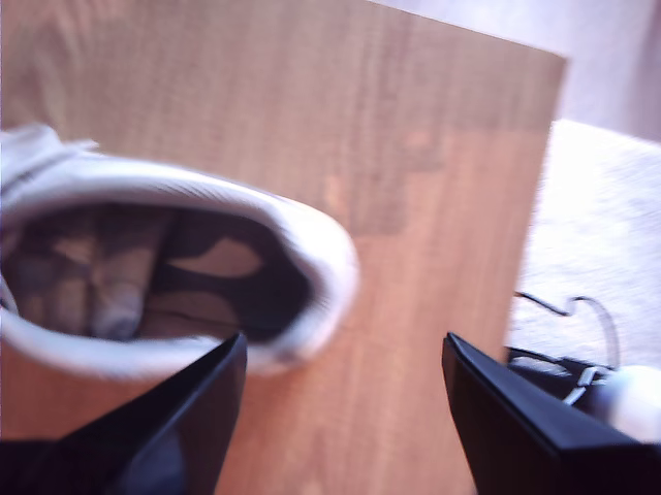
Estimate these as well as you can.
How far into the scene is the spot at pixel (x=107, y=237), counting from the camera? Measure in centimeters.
23.7 cm.
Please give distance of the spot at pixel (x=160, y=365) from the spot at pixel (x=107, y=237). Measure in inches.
3.1 in.
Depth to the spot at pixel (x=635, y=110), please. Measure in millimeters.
1302 mm.
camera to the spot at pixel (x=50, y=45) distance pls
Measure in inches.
10.2 in.
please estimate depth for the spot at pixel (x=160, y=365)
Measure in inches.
7.8 in.
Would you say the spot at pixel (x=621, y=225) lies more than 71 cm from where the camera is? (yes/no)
Yes.
